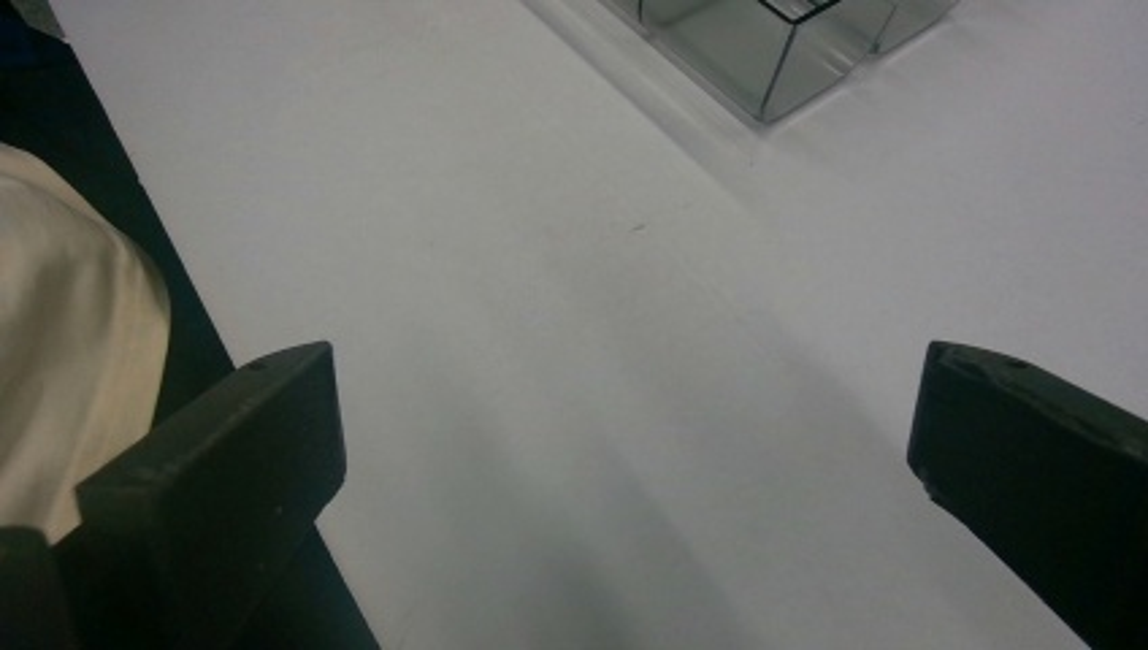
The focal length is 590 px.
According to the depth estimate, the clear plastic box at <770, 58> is 0.183 meters from the camera.
